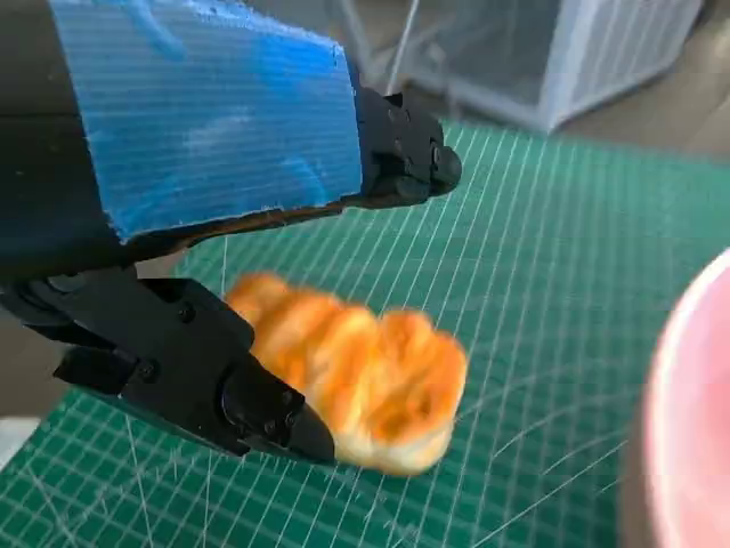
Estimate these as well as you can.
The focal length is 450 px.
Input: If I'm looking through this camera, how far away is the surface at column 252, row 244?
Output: roughly 0.258 m
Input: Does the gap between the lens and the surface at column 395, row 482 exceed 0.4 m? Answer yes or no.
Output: no
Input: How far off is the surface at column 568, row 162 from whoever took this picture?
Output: roughly 0.279 m
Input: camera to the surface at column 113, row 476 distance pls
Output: roughly 0.182 m
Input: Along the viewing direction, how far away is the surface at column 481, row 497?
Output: roughly 0.166 m
